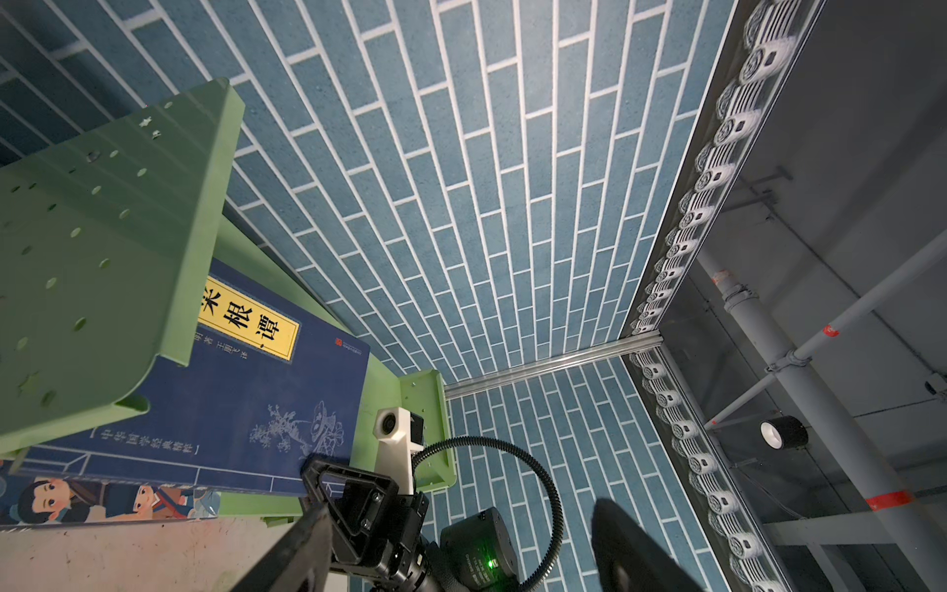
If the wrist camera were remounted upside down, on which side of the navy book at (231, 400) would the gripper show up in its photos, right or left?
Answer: Left
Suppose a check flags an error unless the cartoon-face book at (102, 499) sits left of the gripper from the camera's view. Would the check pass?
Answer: Yes
